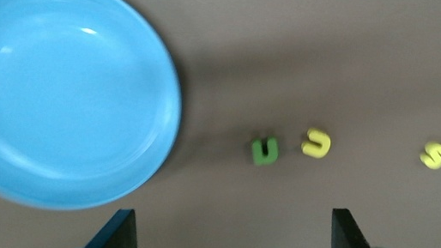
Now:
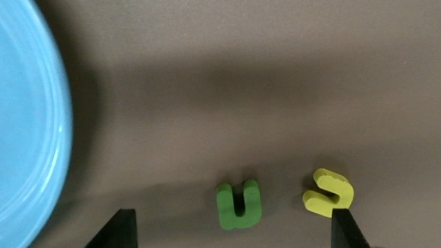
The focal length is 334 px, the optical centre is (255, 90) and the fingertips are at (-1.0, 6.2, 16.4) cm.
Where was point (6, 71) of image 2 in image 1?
[139, 70]
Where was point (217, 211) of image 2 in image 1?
[252, 154]
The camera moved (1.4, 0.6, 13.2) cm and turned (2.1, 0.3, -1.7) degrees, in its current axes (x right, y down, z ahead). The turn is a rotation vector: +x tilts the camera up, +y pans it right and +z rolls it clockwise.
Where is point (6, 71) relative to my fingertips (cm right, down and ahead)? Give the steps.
In image 1: (139, 70)
Lens distortion: small
Without the rotation = (139, 70) rotated by (-2.1, -0.3, 1.7) degrees = (138, 79)
Disparity in x = 138 - 6 = 132 px
Pixels from centre = 138 - 255 = -117 px
Depth = (focal length · move right - pixels from centre · move ahead) / disparity = (334 · 1.4 - (-117) · 13.2) / 132 = (467.6 - (-1544.4)) / 132 = 2012 / 132 = 15.2 cm
Right of the camera ≈ -11.5 cm
Down from the camera ≈ -0.9 cm
From the fingertips = (right, down, depth) - fingertips = (-11.5, -0.9, 15.2) - (-1.0, 6.2, 16.4) = (-10.5, -7.1, -1.2) cm
Would the fingertips close on that exact spot? no
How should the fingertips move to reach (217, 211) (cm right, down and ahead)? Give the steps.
In image 1: (252, 154)
Lens distortion: small
Without the rotation = (252, 154) rotated by (-2.1, -0.3, 1.7) degrees = (248, 167)
Disparity in y = 167 - 211 = -44 px
Pixels from centre = 167 - 90 = 77 px
Depth = (focal length · move down - pixels from centre · move ahead) / disparity = (334 · 0.6 - 77 · 13.2) / (-44) = (200.4 - 1016.4) / (-44) = -816 / (-44) = 18.5 cm
Right of the camera = (x - centre x) · depth / focal length = (217 - 255) · 18.5 / 334 = -2.1 cm
Down from the camera = (y - centre y) · depth / focal length = (211 - 90) · 18.5 / 334 = 6.7 cm
From the fingertips = (right, down, depth) - fingertips = (-2.1, 6.7, 18.5) - (-1.0, 6.2, 16.4) = (-1.1, 0.5, 2.1) cm
Would the fingertips close on that exact spot? no
